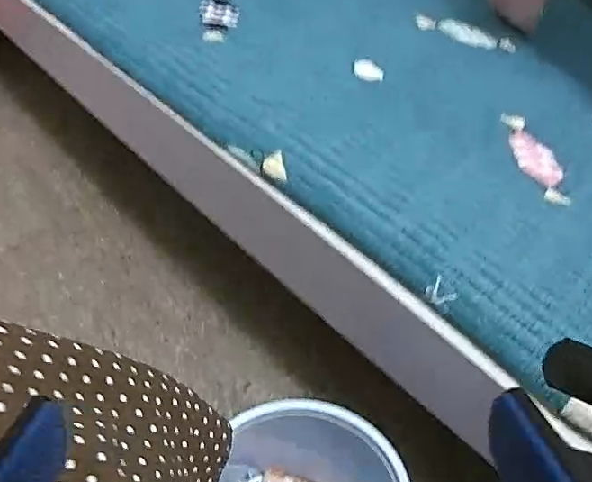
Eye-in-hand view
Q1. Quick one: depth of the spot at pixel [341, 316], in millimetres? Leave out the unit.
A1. 645

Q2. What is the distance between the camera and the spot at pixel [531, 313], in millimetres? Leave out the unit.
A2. 518

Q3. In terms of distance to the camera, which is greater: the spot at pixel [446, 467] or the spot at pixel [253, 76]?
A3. spot at pixel [446, 467]

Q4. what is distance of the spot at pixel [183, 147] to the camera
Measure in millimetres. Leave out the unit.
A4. 693

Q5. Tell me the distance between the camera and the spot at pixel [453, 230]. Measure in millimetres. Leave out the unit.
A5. 576

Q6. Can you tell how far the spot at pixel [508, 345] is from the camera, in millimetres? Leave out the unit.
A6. 504

